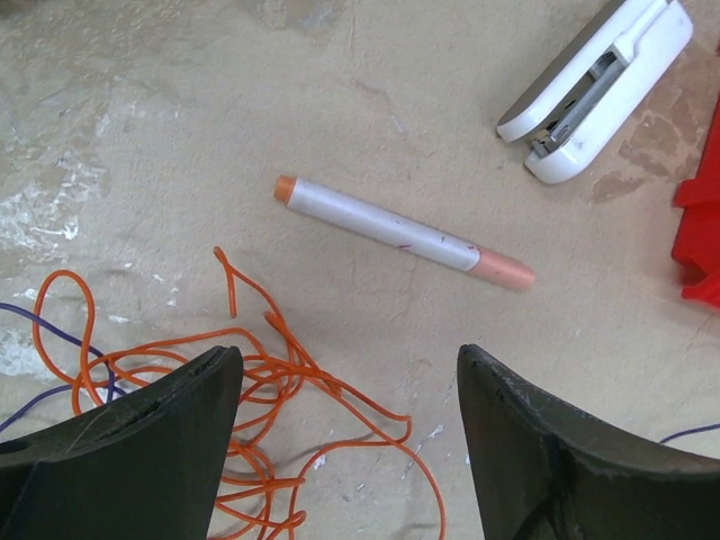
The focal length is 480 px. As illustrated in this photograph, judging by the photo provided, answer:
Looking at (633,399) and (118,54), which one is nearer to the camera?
(118,54)

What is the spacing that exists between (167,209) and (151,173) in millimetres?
15

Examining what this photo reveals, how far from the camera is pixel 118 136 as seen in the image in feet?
0.626

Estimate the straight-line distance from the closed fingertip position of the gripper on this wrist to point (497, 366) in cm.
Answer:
4.7

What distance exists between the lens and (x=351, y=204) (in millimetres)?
202

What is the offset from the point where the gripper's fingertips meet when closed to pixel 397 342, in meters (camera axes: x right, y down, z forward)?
(0.021, 0.006, 0.069)

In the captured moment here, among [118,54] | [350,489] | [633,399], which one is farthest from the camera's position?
[633,399]

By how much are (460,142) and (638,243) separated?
11.1cm

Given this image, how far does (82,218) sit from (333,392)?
0.400ft

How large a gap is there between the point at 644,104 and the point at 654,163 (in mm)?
31

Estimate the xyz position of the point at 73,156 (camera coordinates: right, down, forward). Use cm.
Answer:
(-11.0, -4.3, 18.7)

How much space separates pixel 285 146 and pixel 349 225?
0.043 m

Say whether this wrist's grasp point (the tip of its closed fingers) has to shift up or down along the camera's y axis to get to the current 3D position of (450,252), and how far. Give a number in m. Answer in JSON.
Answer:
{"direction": "up", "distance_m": 0.034}

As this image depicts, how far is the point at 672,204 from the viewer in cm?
25.1

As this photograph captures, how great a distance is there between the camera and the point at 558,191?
23.5cm

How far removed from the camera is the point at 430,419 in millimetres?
220

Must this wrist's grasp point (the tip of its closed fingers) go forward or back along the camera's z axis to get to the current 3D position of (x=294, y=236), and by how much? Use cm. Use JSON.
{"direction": "forward", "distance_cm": 5.8}

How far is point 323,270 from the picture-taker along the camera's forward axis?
20.9 cm

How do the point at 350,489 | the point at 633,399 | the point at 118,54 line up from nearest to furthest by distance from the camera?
1. the point at 118,54
2. the point at 350,489
3. the point at 633,399

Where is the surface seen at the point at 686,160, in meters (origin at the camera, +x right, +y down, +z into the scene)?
(0.176, -0.059, 0.254)

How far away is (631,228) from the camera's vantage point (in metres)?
0.245

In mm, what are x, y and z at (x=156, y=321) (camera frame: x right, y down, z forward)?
(-81, 20, 194)

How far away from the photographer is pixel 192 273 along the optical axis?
197 millimetres

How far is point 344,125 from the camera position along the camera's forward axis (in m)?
0.211

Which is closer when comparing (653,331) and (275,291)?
(275,291)

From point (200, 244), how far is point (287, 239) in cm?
3.5

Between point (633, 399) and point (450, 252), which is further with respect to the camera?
point (633, 399)
